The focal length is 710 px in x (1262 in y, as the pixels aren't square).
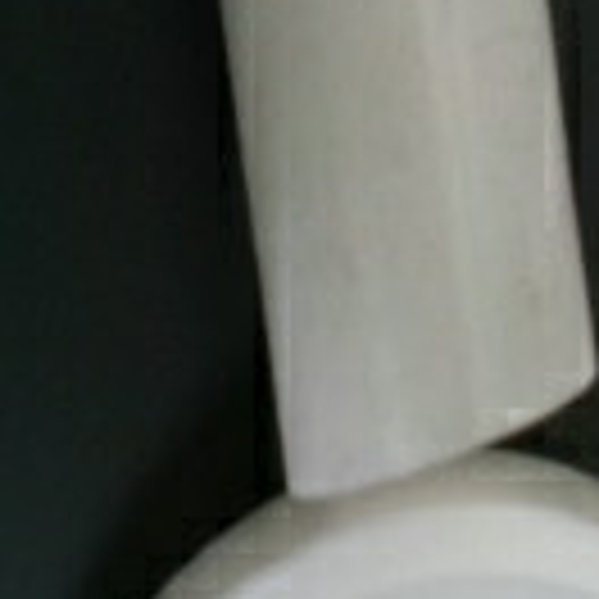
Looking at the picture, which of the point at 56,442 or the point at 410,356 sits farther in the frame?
the point at 56,442

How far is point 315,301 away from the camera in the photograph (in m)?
0.083

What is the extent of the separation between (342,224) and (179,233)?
1.98 inches

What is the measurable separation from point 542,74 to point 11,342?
0.090m

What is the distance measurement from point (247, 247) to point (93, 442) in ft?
0.107

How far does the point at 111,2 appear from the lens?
0.121 meters

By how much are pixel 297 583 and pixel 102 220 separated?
4.7cm

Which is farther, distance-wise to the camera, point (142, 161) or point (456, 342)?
point (142, 161)

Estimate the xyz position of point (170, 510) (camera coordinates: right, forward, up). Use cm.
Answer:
(-2.2, 12.8, -2.1)

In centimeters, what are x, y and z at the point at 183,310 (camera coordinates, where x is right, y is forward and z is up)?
(-2.0, 12.5, -0.1)

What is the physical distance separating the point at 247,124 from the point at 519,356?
0.037m

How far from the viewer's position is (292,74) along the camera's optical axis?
0.272 feet

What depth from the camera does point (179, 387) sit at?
0.126 m

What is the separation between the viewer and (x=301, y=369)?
86 millimetres

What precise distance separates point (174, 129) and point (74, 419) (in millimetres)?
33

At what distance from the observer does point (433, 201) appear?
7.8 cm

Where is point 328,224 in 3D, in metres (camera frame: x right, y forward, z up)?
(0.003, 0.081, 0.005)

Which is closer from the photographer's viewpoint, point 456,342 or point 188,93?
point 456,342

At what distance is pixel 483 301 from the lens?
78 mm

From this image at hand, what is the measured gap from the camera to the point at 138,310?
125 mm

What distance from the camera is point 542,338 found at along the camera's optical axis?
0.262 ft
